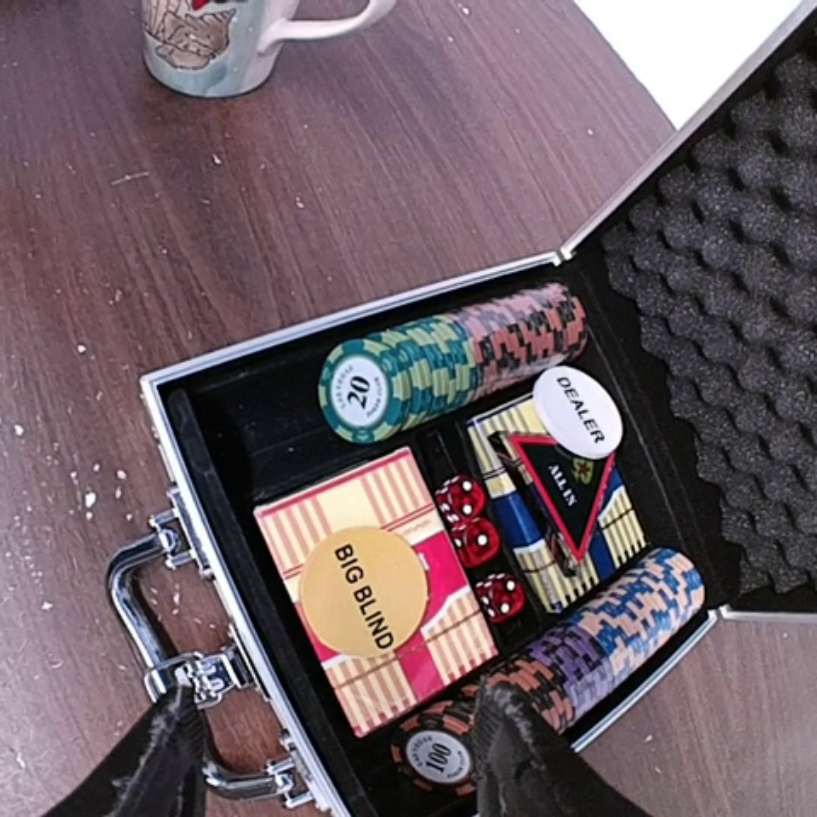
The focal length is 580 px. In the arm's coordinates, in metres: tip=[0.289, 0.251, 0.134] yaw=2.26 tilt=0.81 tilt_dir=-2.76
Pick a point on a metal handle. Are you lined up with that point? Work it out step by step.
Metal handle: at (218, 673)
Where the gripper would land if it went straight down: (258, 664)
Offset right in the picture ≈ -0.012 m
Offset up in the picture ≈ -0.004 m
Picture right, in the arm's axes = (cos(yaw), sin(yaw)) = (cos(2.26), sin(2.26)) = (-0.636, 0.772)
Picture up, in the arm's axes = (-sin(yaw), cos(yaw)) = (-0.772, -0.636)
Move = offset right · picture right + offset up · picture up = -0.012 · (-0.636, 0.772) + (-0.004) · (-0.772, -0.636) = (0.011, -0.007) m
New position = tip + move = (0.289, 0.251) + (0.011, -0.007) = (0.300, 0.244) m
Length of the move = √(0.011² + (-0.007)²) = 0.013 m
Lined up (within 0.02 m)? 0.013 < 0.02, so yes
